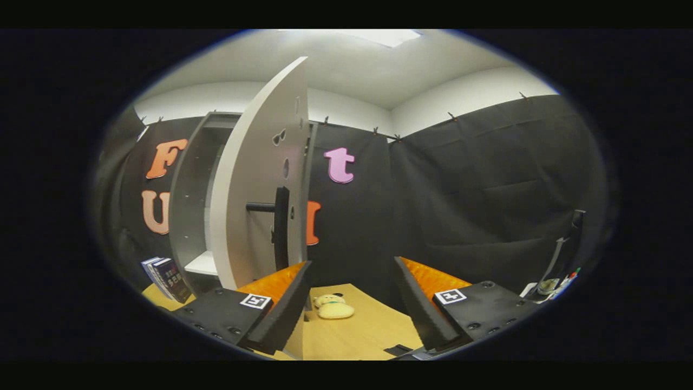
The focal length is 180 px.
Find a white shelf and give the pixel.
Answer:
(203,264)

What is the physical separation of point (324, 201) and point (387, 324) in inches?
31.30

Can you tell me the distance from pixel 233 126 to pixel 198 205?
0.397m

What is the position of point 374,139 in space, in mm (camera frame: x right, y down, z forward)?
(170, -515, 1193)

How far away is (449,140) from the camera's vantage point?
37.88 inches

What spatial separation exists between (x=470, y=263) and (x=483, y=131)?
35.77 inches

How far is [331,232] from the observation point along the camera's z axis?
100.8 cm

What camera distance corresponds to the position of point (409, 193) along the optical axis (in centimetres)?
115.1

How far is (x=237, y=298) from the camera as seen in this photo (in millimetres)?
70

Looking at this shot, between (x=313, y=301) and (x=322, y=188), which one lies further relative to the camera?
(x=322, y=188)

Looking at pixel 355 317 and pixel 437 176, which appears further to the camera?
pixel 437 176

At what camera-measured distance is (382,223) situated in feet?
3.734

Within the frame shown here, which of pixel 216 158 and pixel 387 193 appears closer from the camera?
pixel 216 158

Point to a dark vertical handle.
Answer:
(280,225)

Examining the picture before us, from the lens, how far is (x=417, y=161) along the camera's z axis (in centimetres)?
118.0

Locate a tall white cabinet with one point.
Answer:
(193, 217)

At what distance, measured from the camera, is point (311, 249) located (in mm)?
952

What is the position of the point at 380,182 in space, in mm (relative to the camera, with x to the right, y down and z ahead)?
(198, -148, 1164)

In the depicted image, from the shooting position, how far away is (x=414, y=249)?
1.106 meters

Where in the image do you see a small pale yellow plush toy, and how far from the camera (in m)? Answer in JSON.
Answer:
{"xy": [332, 306], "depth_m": 0.641}

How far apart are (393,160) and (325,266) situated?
963 millimetres

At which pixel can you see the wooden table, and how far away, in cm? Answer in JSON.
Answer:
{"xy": [368, 330], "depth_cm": 50.8}

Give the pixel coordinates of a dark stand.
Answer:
(557,271)
